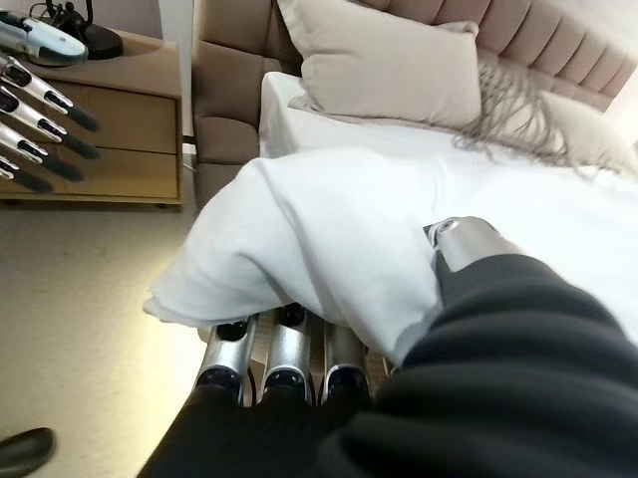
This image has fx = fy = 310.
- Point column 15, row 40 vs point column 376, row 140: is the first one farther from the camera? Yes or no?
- No
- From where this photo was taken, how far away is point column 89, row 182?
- 28.8 inches
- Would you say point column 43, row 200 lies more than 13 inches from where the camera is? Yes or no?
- Yes
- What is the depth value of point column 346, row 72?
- 30.2 inches
